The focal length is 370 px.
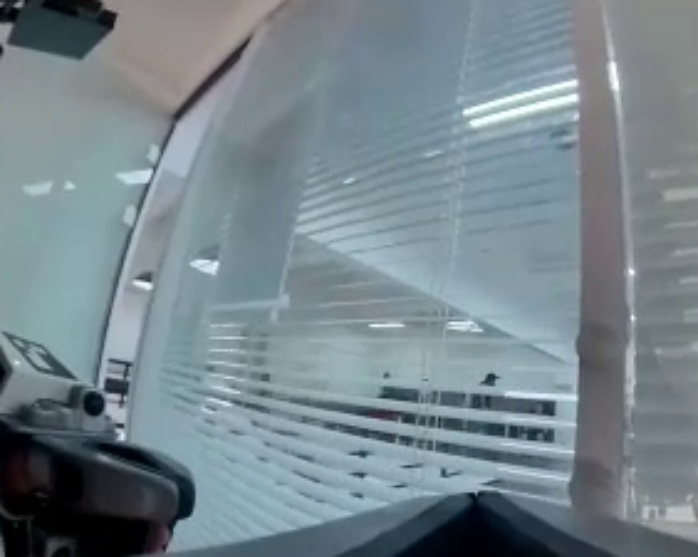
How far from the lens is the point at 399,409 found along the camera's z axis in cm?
36.5

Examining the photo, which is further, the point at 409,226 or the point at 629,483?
the point at 409,226

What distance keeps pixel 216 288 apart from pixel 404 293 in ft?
1.591

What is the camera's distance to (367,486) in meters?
0.369

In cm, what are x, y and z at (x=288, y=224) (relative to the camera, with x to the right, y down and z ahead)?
(-9.9, -8.8, 63.7)

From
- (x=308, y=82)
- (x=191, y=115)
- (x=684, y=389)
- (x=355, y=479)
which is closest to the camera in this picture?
(x=684, y=389)

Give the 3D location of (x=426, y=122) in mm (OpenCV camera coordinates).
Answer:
(92, -205, 471)

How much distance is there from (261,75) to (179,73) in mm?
1211

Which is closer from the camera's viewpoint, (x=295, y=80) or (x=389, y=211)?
(x=389, y=211)

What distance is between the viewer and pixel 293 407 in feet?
1.620

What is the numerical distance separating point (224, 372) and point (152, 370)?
393 mm

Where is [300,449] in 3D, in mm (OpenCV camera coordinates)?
(-69, 212, 463)

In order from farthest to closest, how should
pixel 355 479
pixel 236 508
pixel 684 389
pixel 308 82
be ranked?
pixel 308 82
pixel 236 508
pixel 355 479
pixel 684 389

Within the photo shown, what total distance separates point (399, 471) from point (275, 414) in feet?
0.750

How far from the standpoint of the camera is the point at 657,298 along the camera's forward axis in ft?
0.632

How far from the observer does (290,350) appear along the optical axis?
0.530 meters

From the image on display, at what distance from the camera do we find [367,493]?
366 millimetres

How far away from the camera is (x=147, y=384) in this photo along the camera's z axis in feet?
3.071

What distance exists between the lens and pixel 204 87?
1.675 metres

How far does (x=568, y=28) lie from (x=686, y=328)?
1.173 ft

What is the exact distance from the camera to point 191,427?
0.708m

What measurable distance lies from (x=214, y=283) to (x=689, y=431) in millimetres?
793

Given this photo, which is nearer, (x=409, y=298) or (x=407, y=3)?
(x=409, y=298)
